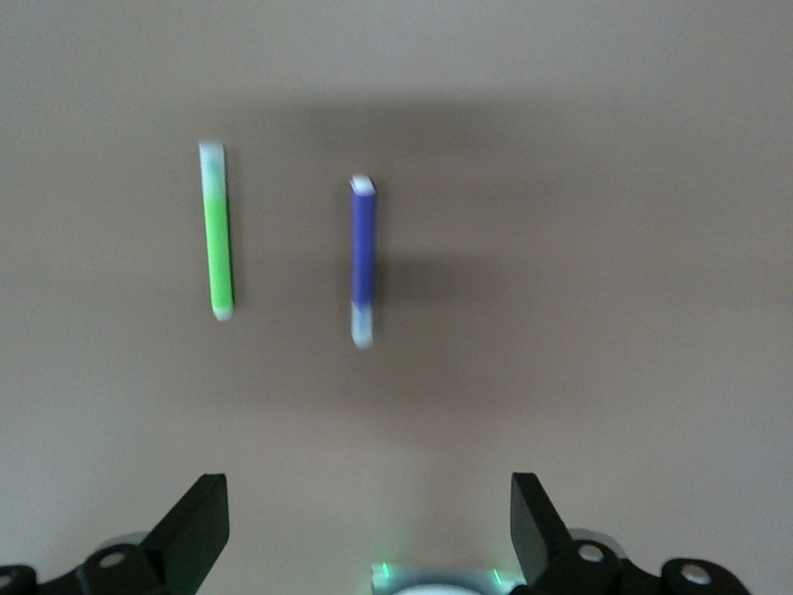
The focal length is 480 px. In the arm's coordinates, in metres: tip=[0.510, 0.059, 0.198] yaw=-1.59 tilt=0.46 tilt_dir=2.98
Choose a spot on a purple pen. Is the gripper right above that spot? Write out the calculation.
Purple pen: pixel (362, 189)
Spot straight below the gripper: (404, 233)
Gap right in the image: about -0.028 m
Gap up in the image: about 0.035 m
Image right, in the arm's axes = (cos(yaw), sin(yaw)) = (cos(-1.59), sin(-1.59)) = (-0.019, -1.000)
Image up, in the arm's axes = (-sin(yaw), cos(yaw)) = (1.000, -0.019)
Move = gap right * image right + gap up * image up = -0.028 * (-0.019, -1.000) + 0.035 * (1.000, -0.019) = (0.036, 0.027) m
Goal = tip + move = (0.510, 0.059) + (0.036, 0.027) = (0.546, 0.086) m
Length of the move = sqrt(0.036^2 + 0.027^2) = 0.045 m
Lined up (within 0.02 m)? 0.045 >= 0.02, so no
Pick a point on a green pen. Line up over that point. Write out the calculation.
Green pen: pixel (211, 151)
Spot straight below the gripper: (404, 233)
Gap right in the image: about -0.130 m
Gap up in the image: about 0.062 m
Image right, in the arm's axes = (cos(yaw), sin(yaw)) = (cos(-1.59), sin(-1.59)) = (-0.019, -1.000)
Image up, in the arm's axes = (-sin(yaw), cos(yaw)) = (1.000, -0.019)
Move = gap right * image right + gap up * image up = -0.130 * (-0.019, -1.000) + 0.062 * (1.000, -0.019) = (0.064, 0.129) m
Goal = tip + move = (0.510, 0.059) + (0.064, 0.129) = (0.574, 0.188) m
Length of the move = sqrt(0.064^2 + 0.129^2) = 0.144 m
Already lined up (within 0.02 m)? 0.144 >= 0.02, so no
